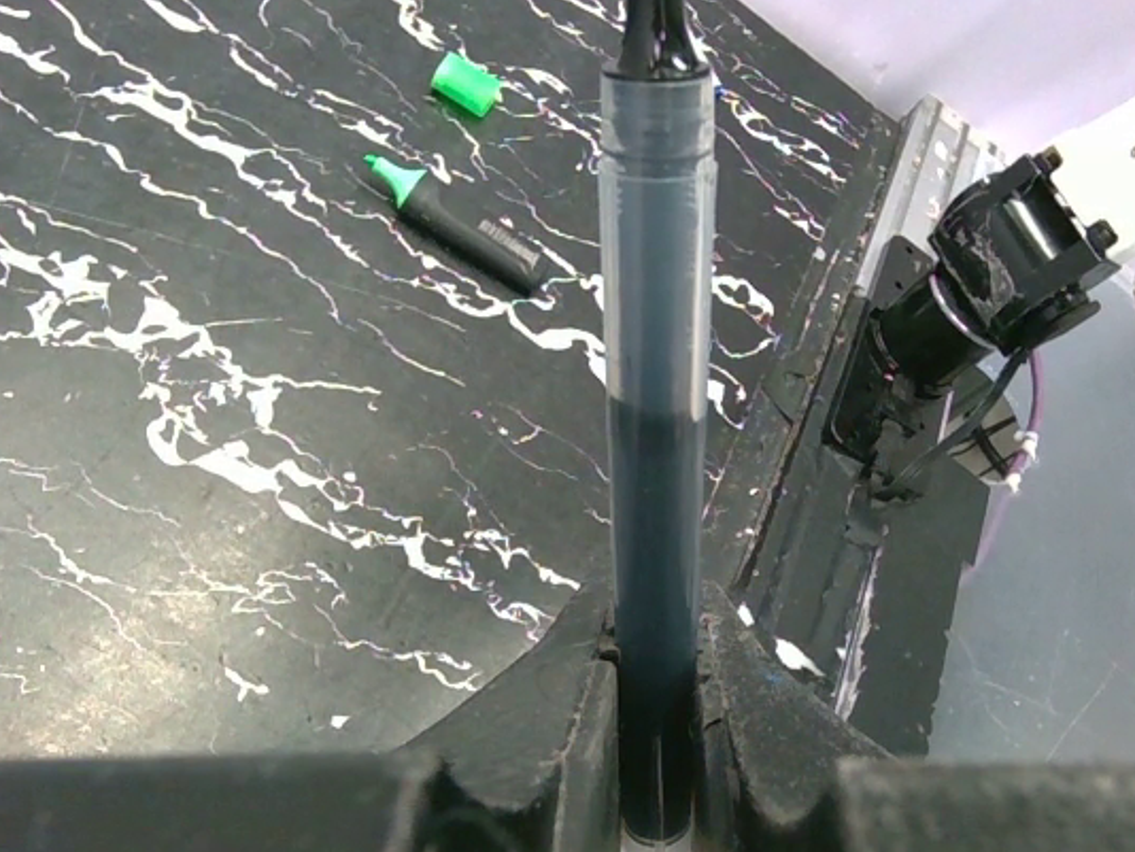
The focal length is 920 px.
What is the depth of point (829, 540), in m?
0.49
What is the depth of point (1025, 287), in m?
0.47
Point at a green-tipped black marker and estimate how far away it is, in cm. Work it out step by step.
Position in the image: (496, 251)
Opposite edges: (366, 162), (541, 283)
Span in pixels = √((541 - 366)² + (283 - 162)²) = 213 px
True span ≈ 9.9 cm
Distance = focal length × true span / span in pixels = 920 × 9.9 / 213 = 42.8 cm
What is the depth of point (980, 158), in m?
0.75
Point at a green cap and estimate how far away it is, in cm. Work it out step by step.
Position in the image: (464, 81)
Opposite edges: (437, 67), (496, 102)
Span in pixels = √((496 - 437)² + (102 - 67)²) = 69 px
True span ≈ 3.4 cm
Distance = focal length × true span / span in pixels = 920 × 3.4 / 69 = 45.3 cm
